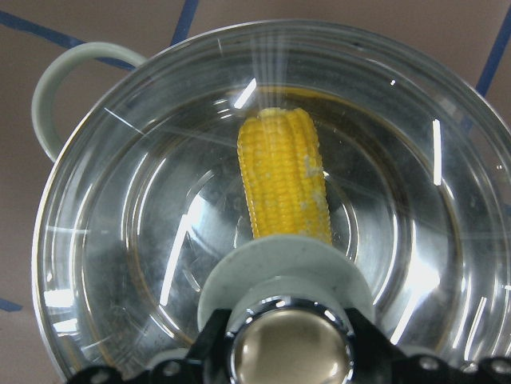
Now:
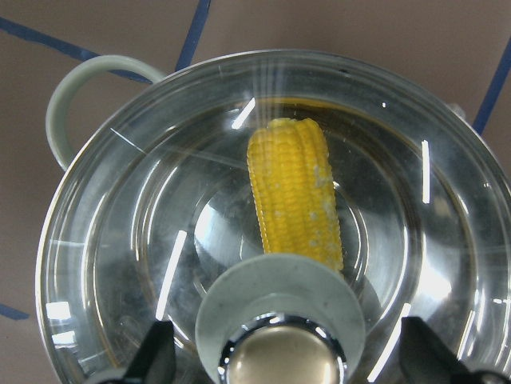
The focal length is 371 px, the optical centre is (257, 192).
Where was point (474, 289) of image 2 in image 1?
[461, 276]
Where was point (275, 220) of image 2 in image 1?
[266, 210]
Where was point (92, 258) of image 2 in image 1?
[80, 248]
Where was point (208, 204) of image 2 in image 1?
[199, 195]
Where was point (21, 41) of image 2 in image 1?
[8, 29]
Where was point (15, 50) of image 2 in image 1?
[2, 38]
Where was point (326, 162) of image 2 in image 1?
[316, 152]
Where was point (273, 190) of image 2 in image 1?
[263, 180]
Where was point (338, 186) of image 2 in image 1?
[328, 176]
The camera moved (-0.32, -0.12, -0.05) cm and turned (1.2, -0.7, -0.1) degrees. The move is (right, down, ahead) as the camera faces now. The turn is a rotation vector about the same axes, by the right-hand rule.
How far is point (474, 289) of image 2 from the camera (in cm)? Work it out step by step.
Match in image 1: (461, 276)
Lens distortion: small
Without the rotation = (461, 276) rotated by (-1.2, 0.7, 0.1) degrees = (468, 285)
Shift in x = 468 - 474 = -6 px, too small to triangulate
Depth by eye ≈ 20.3 cm
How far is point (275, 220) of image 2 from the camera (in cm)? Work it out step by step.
Match in image 1: (266, 210)
Lens distortion: small
Without the rotation = (266, 210) rotated by (-1.2, 0.7, 0.1) degrees = (271, 218)
Shift in x = 271 - 275 = -4 px, too small to triangulate
Depth by eye ≈ 22.3 cm
